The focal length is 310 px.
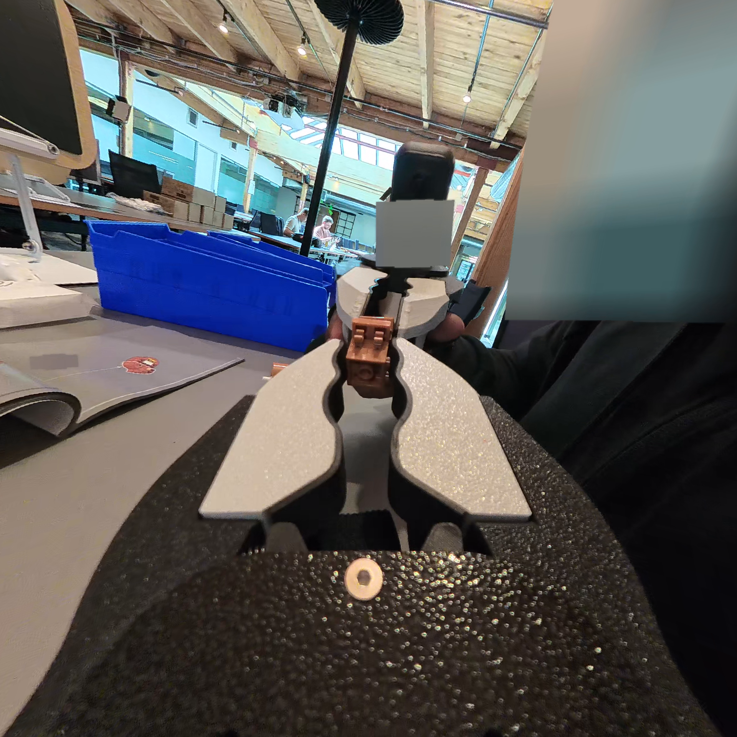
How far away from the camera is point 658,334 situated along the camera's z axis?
0.241 meters

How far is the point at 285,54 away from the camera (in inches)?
187.51

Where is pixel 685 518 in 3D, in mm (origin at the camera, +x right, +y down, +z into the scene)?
(158, 75, 154)

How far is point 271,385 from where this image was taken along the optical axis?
0.098m

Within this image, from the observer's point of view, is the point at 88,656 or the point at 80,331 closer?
the point at 88,656

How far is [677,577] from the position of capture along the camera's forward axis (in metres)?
0.147

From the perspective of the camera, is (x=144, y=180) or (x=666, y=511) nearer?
(x=666, y=511)

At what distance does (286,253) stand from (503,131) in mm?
5264

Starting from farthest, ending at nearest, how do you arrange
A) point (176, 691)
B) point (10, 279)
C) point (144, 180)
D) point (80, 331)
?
point (144, 180) → point (10, 279) → point (80, 331) → point (176, 691)

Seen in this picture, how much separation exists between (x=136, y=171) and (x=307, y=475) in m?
3.468

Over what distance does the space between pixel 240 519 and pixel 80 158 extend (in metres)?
0.699

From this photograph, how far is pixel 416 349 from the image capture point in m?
0.117

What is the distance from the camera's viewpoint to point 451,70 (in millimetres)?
4040

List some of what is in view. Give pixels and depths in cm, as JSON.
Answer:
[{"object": "blue bin", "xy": [207, 287], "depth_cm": 39.6}, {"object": "grey desk", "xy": [119, 458], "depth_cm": 20.0}]

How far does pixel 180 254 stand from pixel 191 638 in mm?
424

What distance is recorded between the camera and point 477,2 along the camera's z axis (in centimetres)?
294.8

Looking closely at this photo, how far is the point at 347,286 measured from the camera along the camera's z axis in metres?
0.179

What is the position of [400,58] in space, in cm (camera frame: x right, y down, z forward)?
(42.2, -407.9, 406.9)
